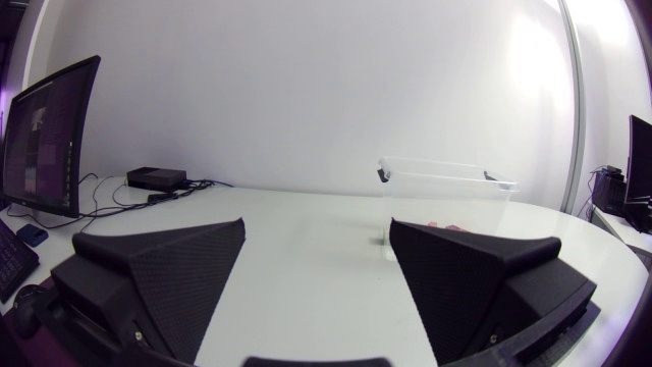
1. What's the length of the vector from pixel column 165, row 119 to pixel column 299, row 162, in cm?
roughly 58.3 centimeters
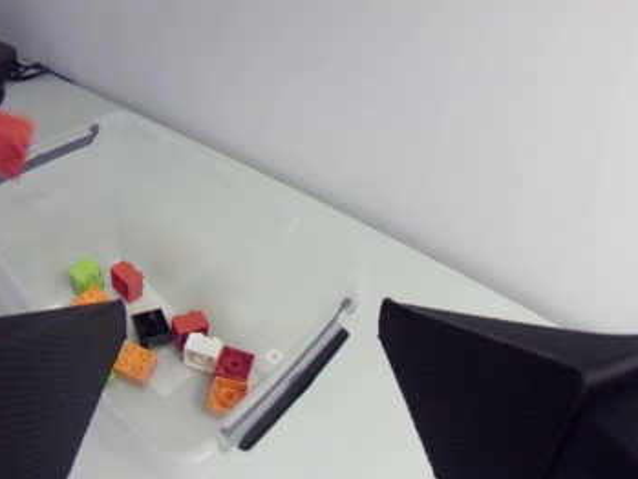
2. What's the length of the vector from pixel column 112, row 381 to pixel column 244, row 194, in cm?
roughly 21.2 centimeters
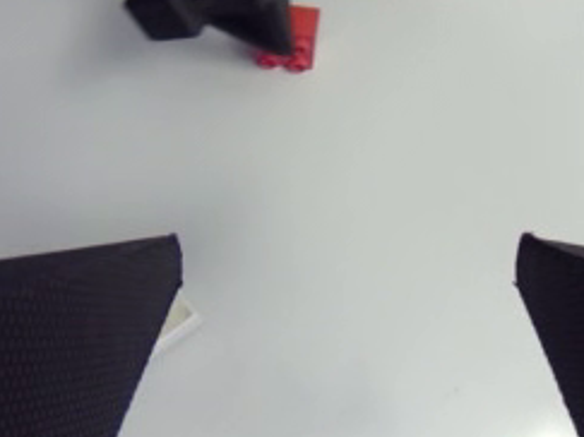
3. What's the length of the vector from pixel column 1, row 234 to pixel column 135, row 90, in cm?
roughly 10.9 centimeters
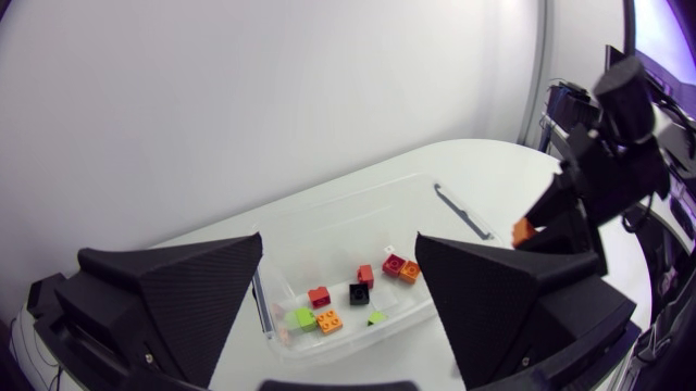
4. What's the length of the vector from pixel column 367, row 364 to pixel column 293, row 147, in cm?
roughly 47.5 centimeters
